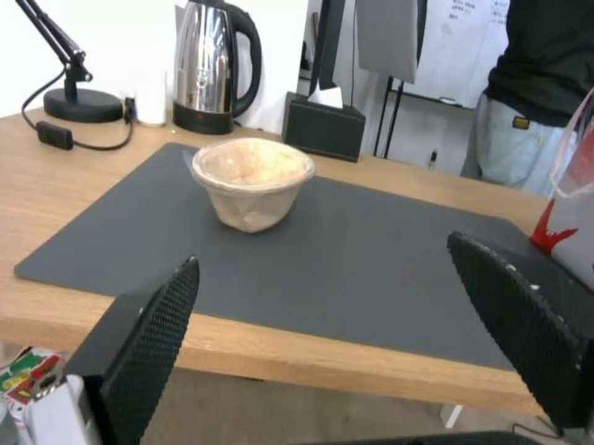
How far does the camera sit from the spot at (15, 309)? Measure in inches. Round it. About 9 in
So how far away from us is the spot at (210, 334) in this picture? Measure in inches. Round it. About 10 in
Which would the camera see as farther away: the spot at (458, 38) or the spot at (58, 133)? The spot at (458, 38)
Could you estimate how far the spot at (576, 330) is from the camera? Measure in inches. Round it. About 3 in
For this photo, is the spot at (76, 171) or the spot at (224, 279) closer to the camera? The spot at (224, 279)
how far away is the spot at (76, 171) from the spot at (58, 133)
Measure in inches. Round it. About 4 in
